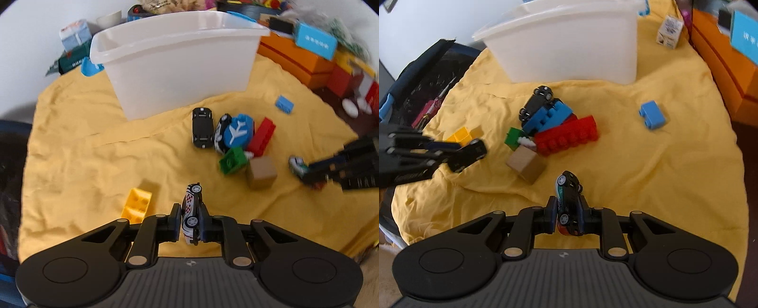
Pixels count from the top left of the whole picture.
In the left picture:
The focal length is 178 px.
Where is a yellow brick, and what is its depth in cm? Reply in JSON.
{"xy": [137, 206], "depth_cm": 18.4}
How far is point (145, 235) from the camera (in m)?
0.080
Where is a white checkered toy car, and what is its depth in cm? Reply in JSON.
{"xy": [192, 209], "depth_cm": 13.5}
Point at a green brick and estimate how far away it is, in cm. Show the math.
Location: (233, 159)
Endpoints: (226, 152), (238, 170)
Span in pixels = √((238 − 226)² + (170 − 152)²) = 22 px
Physical span ≈ 2.5 cm
Depth = focal length × physical span ÷ span in pixels = 178 × 2.5 ÷ 22 = 20.2 cm
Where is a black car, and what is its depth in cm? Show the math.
Location: (202, 128)
Endpoints: (191, 128), (214, 128)
Span in pixels = 214 − 191 = 23 px
Physical span ≈ 3.1 cm
Depth = focal length × physical span ÷ span in pixels = 178 × 3.1 ÷ 23 = 24.0 cm
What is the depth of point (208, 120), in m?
0.248
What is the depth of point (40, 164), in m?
0.228
